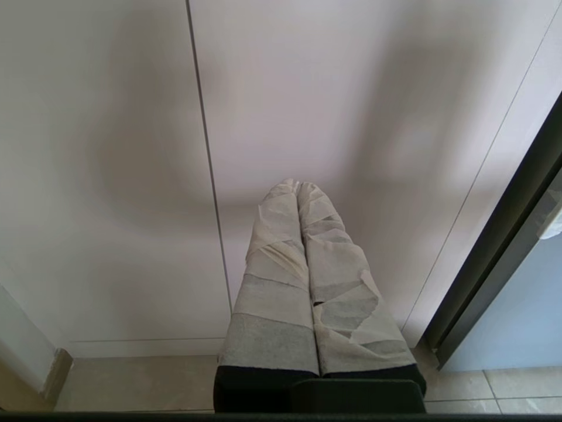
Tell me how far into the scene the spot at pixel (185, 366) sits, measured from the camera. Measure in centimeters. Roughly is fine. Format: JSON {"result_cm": 105}
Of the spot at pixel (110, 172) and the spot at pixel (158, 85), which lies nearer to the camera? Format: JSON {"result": "spot at pixel (158, 85)"}
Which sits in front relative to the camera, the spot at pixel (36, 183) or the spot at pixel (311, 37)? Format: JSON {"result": "spot at pixel (311, 37)"}
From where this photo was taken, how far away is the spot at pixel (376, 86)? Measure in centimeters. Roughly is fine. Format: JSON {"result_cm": 55}
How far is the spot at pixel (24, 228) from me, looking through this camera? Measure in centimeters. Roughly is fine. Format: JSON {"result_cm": 67}
